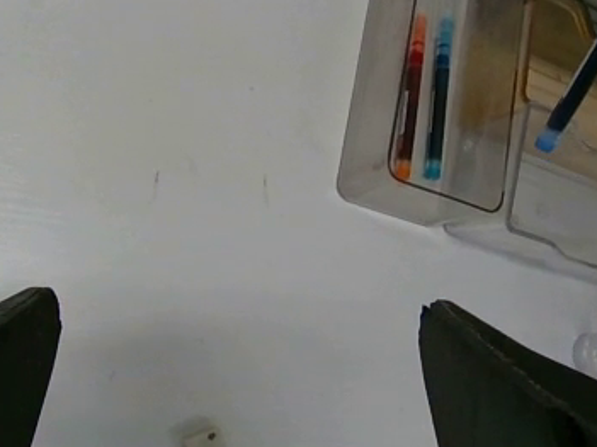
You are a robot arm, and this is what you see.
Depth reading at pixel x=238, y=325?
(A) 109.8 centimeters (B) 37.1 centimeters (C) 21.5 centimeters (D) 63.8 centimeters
B
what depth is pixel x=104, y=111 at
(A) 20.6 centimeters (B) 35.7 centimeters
B
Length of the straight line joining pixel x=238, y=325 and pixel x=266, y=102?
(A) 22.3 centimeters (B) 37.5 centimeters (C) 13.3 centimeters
C
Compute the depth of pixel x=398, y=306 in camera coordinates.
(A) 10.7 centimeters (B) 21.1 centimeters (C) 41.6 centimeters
C
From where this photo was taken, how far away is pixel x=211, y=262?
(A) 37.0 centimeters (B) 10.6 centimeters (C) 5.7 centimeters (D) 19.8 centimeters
A
